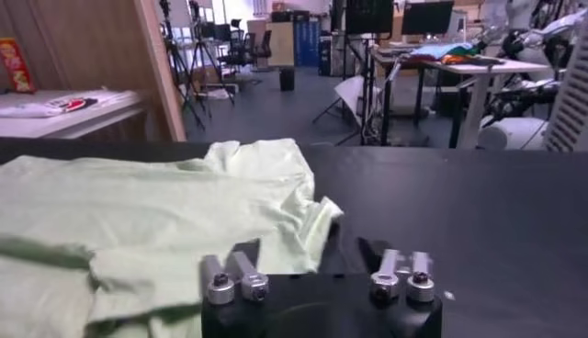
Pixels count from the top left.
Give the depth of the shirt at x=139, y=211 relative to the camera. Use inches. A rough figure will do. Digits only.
15
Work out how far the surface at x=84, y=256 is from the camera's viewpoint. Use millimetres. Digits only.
276
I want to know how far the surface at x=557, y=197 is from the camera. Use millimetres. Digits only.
359
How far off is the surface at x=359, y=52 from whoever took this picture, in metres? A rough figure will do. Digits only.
3.51
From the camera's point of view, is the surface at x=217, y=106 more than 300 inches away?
no
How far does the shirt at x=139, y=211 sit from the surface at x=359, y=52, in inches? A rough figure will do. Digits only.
141
